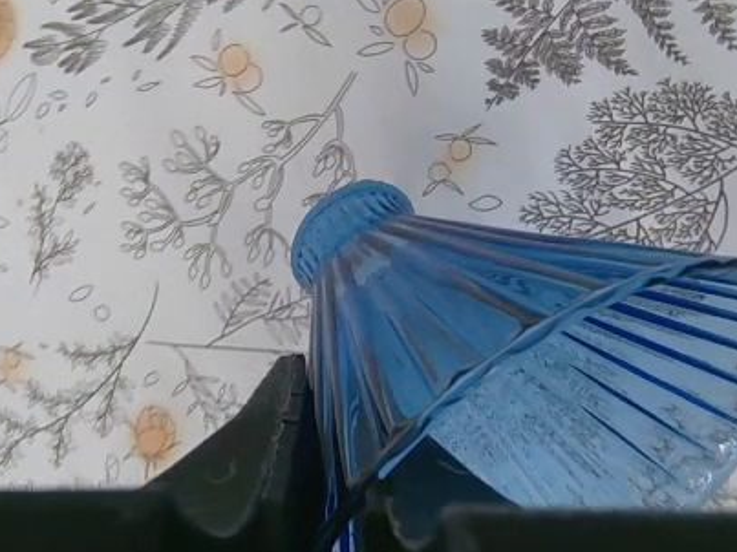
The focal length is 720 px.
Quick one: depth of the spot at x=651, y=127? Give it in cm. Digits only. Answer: 19.8
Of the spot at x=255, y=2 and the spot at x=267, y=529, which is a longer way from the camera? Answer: spot at x=255, y=2
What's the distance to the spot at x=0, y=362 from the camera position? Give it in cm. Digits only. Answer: 27.3
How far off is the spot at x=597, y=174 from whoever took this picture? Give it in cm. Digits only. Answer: 20.4
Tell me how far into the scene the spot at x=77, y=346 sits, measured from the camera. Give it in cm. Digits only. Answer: 26.1
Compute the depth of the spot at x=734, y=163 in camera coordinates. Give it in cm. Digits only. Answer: 19.4
